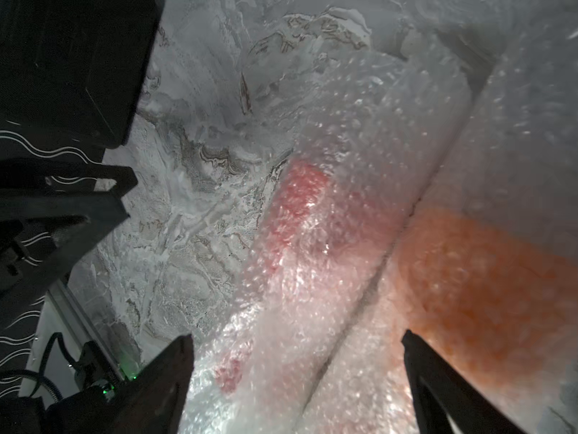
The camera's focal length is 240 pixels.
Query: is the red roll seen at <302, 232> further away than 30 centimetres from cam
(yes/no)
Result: No.
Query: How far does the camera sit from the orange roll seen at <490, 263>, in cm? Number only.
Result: 10.3
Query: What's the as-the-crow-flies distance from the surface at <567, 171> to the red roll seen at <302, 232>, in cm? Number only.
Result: 12.4
